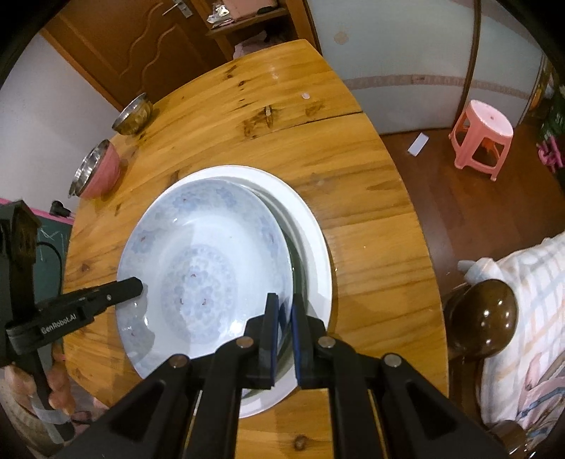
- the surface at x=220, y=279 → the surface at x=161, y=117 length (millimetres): 391
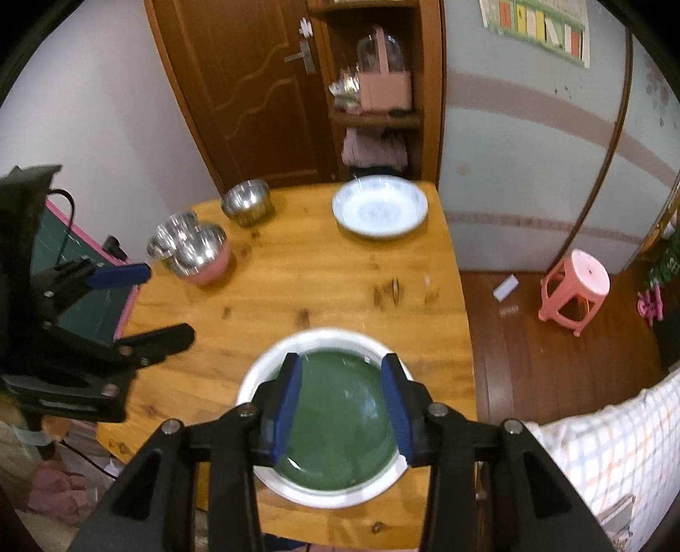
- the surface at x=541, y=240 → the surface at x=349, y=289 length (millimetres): 1084
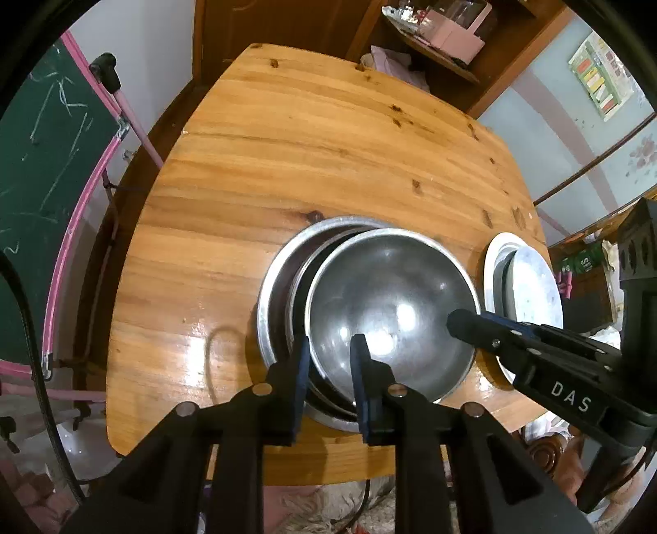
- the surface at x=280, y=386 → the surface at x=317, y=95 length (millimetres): 374
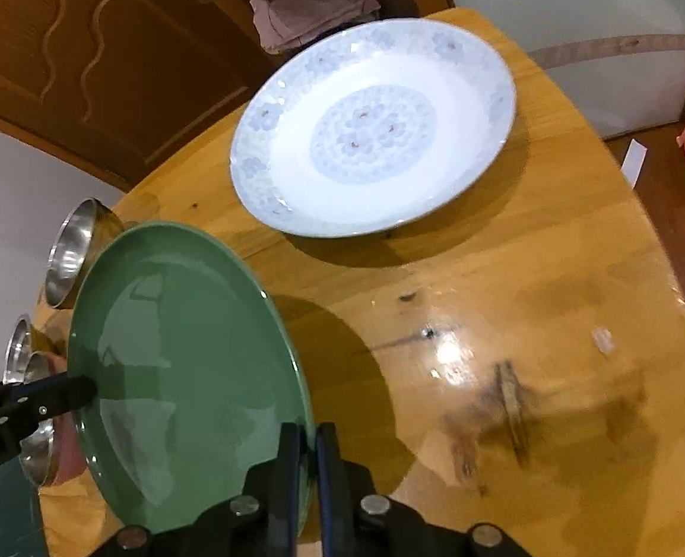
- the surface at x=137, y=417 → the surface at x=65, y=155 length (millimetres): 1458
